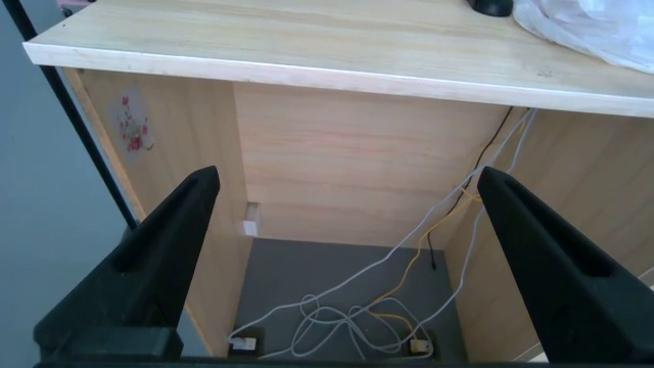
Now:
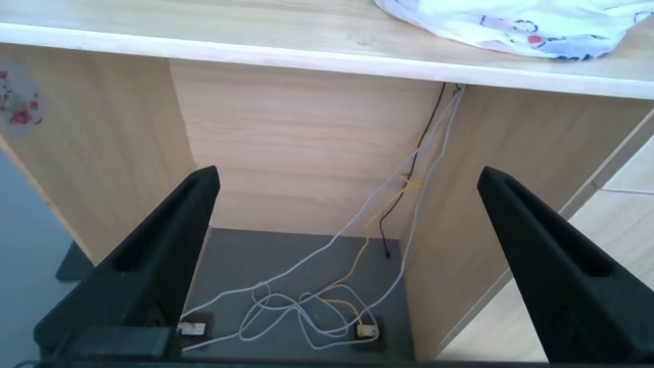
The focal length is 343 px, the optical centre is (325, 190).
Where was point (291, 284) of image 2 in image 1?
[340, 298]
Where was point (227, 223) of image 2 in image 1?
[274, 233]
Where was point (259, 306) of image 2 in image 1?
[309, 320]
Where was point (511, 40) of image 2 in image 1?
out of view
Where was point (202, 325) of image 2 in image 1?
[253, 340]
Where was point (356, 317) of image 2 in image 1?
[410, 332]
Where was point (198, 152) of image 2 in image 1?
[251, 163]
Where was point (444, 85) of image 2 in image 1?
hidden
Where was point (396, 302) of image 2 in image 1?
[448, 315]
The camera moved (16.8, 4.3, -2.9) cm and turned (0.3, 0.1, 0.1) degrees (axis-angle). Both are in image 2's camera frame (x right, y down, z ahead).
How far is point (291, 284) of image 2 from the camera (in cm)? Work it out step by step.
Match in image 1: (340, 298)
Lens distortion: small
Without the rotation = (340, 298) rotated by (-0.3, -0.1, -0.1) degrees = (340, 300)
Parallax in x = 340 - 291 = 49 px
Pixels from centre = 340 - 325 = 15 px
Depth = (focal length × move right - pixels from centre × move ahead) / parallax = (343 × 16.8 - 15 × (-2.9)) / 49 = (5762.4 - (-43.5)) / 49 = 5805.9 / 49 = 118.5 cm
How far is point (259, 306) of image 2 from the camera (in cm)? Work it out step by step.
Match in image 1: (309, 320)
Lens distortion: small
Without the rotation = (309, 320) rotated by (-0.3, -0.1, -0.1) degrees = (309, 322)
Parallax in x = 309 - 259 = 50 px
Pixels from centre = 309 - 325 = -16 px
Depth = (focal length × move right - pixels from centre × move ahead) / parallax = (343 × 16.8 - (-16) × (-2.9)) / 50 = (5762.4 - 46.4) / 50 = 5716 / 50 = 114.3 cm
